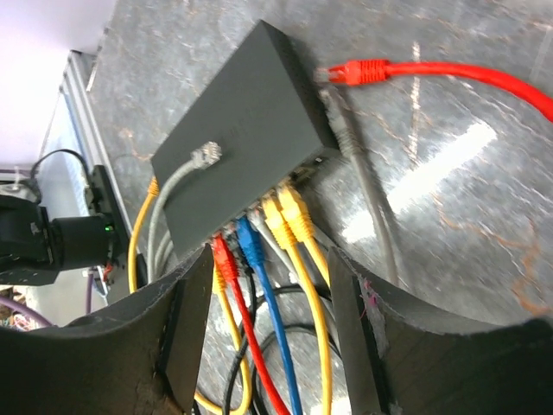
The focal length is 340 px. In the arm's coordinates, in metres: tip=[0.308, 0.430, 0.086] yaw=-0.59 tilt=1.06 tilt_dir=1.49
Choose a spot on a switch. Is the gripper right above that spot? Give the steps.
Switch: at (242, 130)
Spot straight below the gripper: (350, 242)
Offset right in the image ≈ -0.062 m
Offset up in the image ≈ 0.073 m
Image right, in the arm's axes = (cos(yaw), sin(yaw)) = (cos(-0.59), sin(-0.59)) = (0.831, -0.556)
Image up, in the arm's axes = (-sin(yaw), cos(yaw)) = (0.556, 0.831)
Move = offset right × image right + offset up × image up = -0.062 × (0.831, -0.556) + 0.073 × (0.556, 0.831) = (-0.011, 0.095) m
New position = tip + move = (0.308, 0.430) + (-0.011, 0.095) = (0.297, 0.525) m
Length of the move = √((-0.011)² + 0.095²) = 0.096 m
Lined up (within 0.02 m)? 0.096 ≥ 0.02, so no
